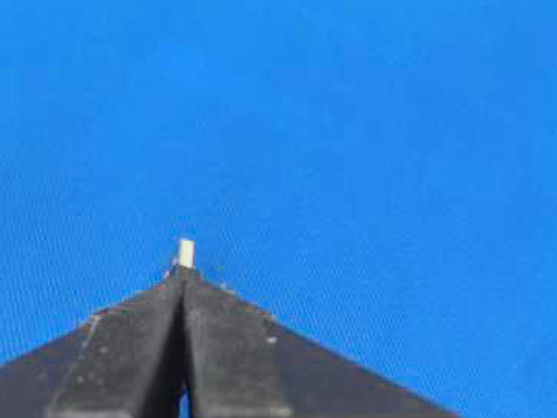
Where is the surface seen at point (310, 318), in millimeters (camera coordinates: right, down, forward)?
(9, 29, 271)

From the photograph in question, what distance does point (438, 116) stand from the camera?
34.0 cm

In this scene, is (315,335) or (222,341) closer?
(222,341)

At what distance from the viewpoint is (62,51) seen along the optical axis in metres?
0.312

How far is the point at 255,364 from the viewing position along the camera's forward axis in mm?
112

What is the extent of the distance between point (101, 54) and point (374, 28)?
0.335 ft

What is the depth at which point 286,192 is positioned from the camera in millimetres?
299

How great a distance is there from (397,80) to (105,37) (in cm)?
9.9

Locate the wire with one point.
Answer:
(184, 252)

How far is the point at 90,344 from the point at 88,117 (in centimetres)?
18.8

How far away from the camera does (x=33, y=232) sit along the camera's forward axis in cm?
26.5

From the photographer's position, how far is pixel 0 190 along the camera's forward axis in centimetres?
27.1

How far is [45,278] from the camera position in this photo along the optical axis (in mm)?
257

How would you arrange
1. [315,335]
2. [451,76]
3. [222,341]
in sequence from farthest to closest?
[451,76], [315,335], [222,341]

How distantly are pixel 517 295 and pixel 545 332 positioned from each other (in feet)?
0.044

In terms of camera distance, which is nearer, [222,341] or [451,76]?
[222,341]

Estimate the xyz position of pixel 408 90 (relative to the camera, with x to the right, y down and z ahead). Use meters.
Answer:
(0.043, -0.040, 0.345)

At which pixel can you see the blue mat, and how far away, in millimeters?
(351, 73), 343 millimeters

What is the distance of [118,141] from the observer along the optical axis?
0.294 m
